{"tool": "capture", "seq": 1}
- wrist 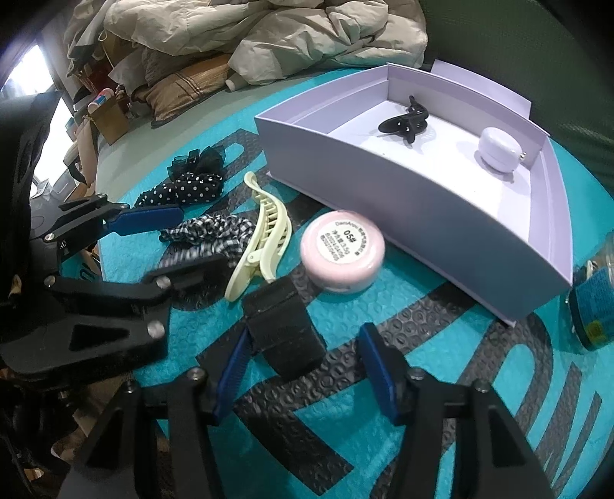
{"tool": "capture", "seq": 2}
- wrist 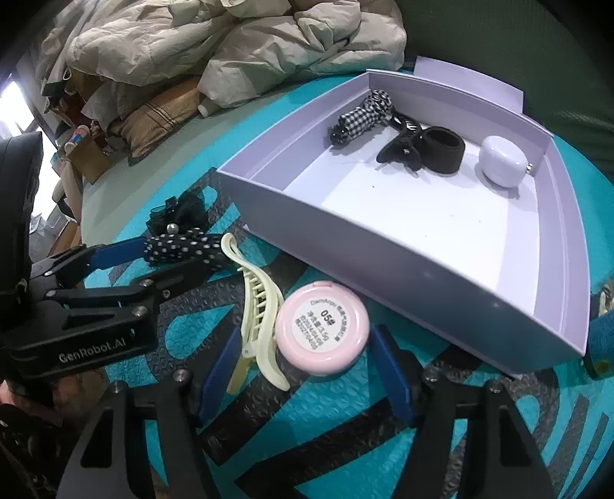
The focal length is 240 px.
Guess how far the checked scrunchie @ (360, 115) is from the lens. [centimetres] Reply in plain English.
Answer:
As far as I can tell, the checked scrunchie @ (360, 115) is 17.9 cm from the camera.
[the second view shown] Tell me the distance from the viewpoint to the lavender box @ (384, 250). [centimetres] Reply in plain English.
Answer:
Relative to the camera, the lavender box @ (384, 250) sits at a depth of 9.0 cm.
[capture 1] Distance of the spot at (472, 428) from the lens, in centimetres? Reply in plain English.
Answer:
The spot at (472, 428) appears at a camera distance of 4.8 cm.
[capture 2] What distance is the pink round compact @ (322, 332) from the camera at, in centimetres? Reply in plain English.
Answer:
The range from the camera to the pink round compact @ (322, 332) is 11.3 cm.
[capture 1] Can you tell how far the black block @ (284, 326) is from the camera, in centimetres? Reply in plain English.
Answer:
Along the camera's viewing axis, the black block @ (284, 326) is 9.7 cm out.
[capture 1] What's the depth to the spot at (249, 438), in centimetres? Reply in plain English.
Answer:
The image puts the spot at (249, 438) at a depth of 10.4 cm.
